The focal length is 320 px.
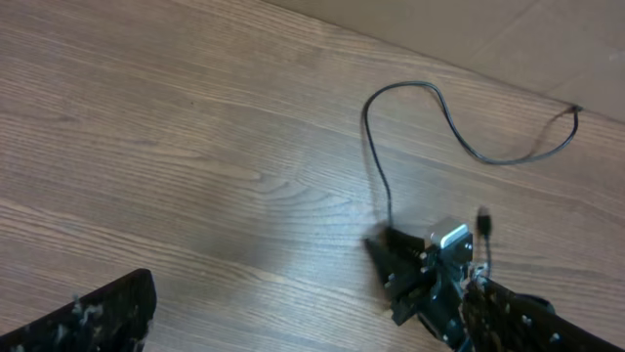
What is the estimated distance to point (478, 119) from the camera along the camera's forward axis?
50.0 cm

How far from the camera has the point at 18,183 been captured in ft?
1.308

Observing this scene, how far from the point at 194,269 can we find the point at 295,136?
0.224 meters

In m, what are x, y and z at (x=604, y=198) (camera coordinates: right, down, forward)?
(0.471, 0.036, 0.507)

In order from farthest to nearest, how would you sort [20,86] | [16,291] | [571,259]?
[571,259]
[20,86]
[16,291]

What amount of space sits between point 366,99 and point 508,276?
33.6 centimetres

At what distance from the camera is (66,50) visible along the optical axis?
43.3 centimetres

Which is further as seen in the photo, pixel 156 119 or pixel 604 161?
pixel 604 161

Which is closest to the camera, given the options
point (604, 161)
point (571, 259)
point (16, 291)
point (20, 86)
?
point (16, 291)

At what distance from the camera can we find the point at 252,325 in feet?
1.342

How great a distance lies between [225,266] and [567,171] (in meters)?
0.548

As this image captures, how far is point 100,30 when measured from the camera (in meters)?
0.443

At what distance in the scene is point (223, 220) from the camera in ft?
1.393

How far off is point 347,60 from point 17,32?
458 mm

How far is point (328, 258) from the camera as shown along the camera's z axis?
17.12 inches

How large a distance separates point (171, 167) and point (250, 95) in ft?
0.488

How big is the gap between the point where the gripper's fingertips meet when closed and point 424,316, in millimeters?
308

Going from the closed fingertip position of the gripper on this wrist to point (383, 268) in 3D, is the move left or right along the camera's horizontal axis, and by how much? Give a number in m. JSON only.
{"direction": "right", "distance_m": 0.095}

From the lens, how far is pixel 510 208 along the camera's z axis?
1.583 ft

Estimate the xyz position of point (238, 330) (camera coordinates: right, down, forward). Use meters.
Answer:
(-0.096, 0.197, 0.406)

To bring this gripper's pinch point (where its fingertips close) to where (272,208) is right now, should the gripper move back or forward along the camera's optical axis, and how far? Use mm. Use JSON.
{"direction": "forward", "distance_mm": 340}

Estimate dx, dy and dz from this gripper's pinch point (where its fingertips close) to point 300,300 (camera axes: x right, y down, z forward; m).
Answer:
(-0.017, 0.131, 0.326)

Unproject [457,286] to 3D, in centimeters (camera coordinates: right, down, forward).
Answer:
(15.6, 11.9, 34.2)

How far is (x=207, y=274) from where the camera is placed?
41.1 centimetres

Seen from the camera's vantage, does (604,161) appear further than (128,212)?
Yes

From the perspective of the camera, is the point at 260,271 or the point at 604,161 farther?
the point at 604,161

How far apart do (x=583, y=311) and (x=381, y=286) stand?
31.7 centimetres
